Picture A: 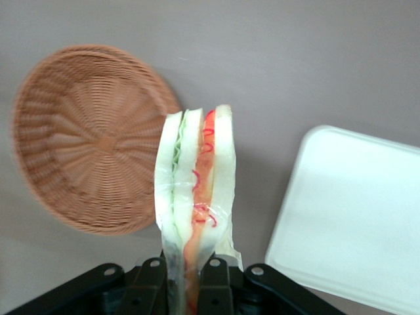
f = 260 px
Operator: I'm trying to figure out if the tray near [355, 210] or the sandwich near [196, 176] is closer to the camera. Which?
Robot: The sandwich.
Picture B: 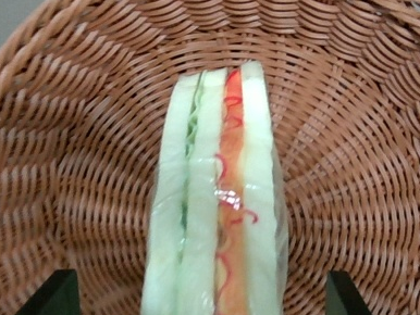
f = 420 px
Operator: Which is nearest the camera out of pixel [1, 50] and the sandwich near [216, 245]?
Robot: The sandwich near [216, 245].
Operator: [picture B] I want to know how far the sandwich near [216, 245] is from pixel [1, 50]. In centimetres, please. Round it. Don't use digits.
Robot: Fourteen centimetres.
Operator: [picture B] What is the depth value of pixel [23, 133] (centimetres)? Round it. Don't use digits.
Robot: Twenty-three centimetres.
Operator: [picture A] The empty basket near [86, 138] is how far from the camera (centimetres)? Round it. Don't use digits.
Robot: Forty-four centimetres.
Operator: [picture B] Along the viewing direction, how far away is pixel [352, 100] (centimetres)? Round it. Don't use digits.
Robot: Twenty-three centimetres.
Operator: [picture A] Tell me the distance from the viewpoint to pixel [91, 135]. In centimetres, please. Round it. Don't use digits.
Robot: Forty-three centimetres.
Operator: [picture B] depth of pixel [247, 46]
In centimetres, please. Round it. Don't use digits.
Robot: Twenty-three centimetres.
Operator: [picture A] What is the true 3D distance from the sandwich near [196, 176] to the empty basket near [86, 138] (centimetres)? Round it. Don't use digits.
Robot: Thirty-seven centimetres.
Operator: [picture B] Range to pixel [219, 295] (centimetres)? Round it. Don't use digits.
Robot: Fifteen centimetres.
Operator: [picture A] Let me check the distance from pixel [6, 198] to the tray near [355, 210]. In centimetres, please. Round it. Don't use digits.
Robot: Sixty-three centimetres.
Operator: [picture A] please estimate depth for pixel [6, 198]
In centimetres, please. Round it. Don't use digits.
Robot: Forty-nine centimetres.
